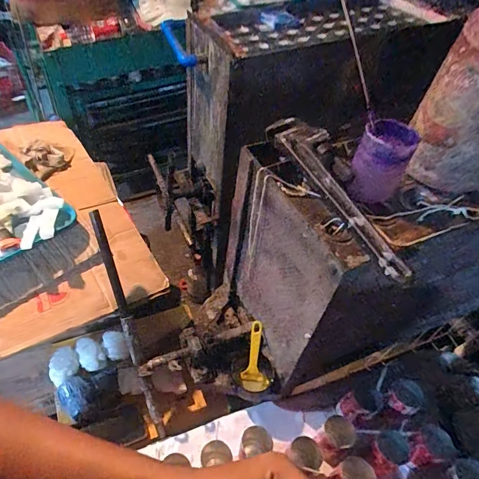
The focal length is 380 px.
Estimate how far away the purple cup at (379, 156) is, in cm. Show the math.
Edge pixels: (397, 120), (363, 203)
Real size ≈ 12.1 cm
Size in the image = √((397 - 363)² + (203 - 120)²) = 90 px
Depth = focal length × real size / size in the image = 380 × 12.1 / 90 = 51.1 cm
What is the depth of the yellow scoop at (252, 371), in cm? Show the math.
Edge pixels: (252, 322), (261, 392)
Real size ≈ 13.4 cm
Size in the image = √((261 - 252)² + (392 - 322)²) = 71 px
Depth = focal length × real size / size in the image = 380 × 13.4 / 71 = 71.7 cm
